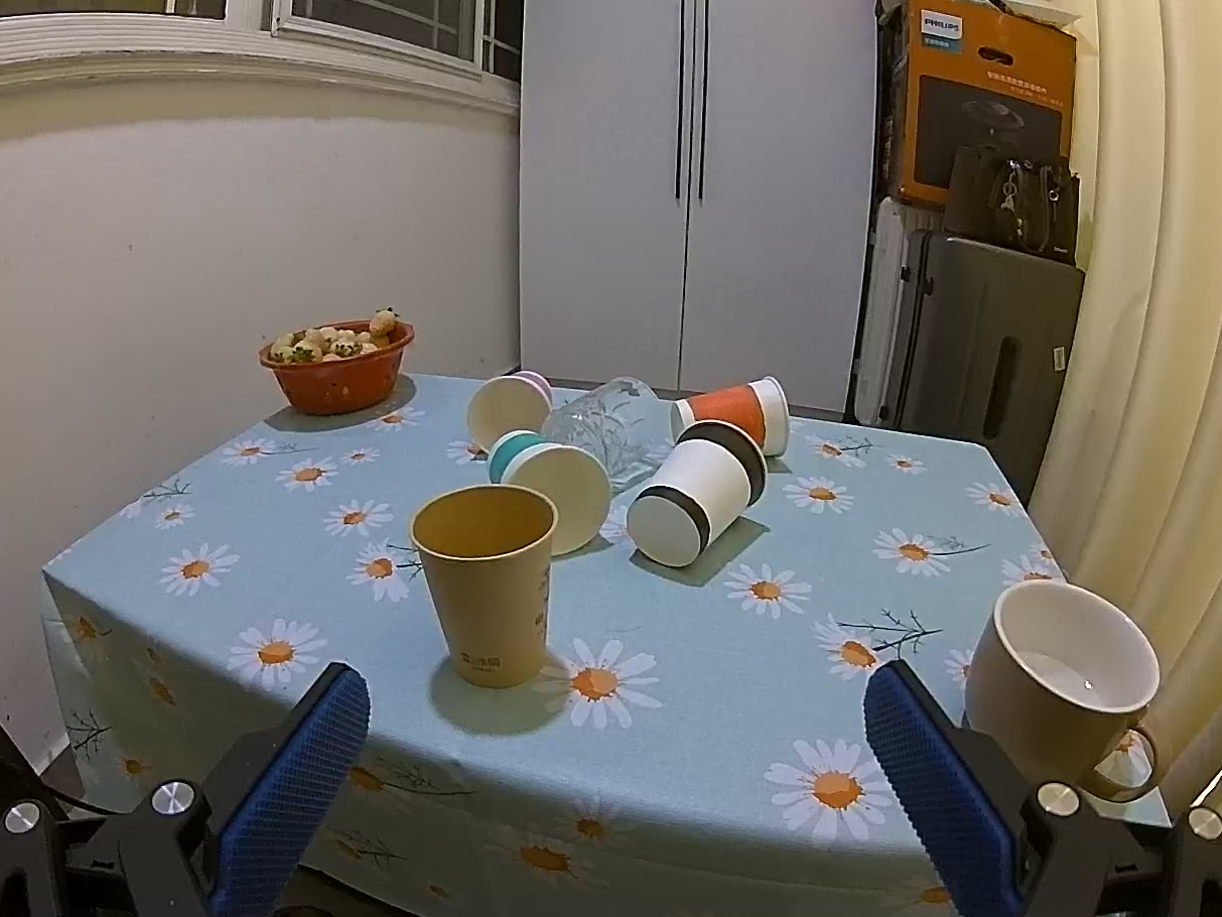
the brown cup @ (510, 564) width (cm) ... 5.6
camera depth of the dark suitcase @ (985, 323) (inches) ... 41.4
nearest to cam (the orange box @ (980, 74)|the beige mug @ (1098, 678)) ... beige mug
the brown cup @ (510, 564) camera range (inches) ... 10.4
